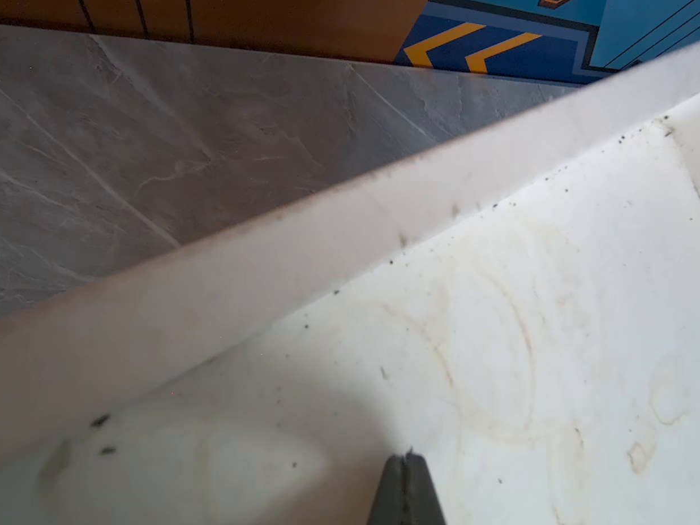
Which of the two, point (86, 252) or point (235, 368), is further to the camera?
point (86, 252)

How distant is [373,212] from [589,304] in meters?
0.09

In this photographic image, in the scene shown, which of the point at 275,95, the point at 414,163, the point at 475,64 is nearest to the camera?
the point at 414,163

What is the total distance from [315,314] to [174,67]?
0.33 meters

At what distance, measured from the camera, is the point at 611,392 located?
0.375 ft

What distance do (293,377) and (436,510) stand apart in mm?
39

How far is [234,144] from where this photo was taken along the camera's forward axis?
345 mm

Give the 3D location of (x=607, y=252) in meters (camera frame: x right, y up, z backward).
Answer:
(0.091, 0.004, -0.121)

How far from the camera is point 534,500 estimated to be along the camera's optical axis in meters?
0.10

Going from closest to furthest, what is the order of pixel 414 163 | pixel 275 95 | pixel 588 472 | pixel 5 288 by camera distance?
pixel 414 163
pixel 588 472
pixel 5 288
pixel 275 95

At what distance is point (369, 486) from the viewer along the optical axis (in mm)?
92

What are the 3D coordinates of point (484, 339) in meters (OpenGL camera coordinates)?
(0.038, -0.020, -0.103)

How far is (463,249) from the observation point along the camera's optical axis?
0.10 meters

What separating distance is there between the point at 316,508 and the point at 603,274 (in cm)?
11.1

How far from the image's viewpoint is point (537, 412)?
0.345 feet

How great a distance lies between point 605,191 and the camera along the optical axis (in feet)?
0.40

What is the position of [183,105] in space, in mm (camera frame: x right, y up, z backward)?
(-133, 121, -339)

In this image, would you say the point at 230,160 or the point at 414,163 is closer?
the point at 414,163

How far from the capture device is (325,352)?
90 millimetres

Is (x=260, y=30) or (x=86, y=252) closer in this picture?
(x=86, y=252)

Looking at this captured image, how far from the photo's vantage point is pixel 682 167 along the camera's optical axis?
0.14 meters

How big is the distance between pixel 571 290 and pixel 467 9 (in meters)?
0.36

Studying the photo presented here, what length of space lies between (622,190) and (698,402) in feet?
0.27
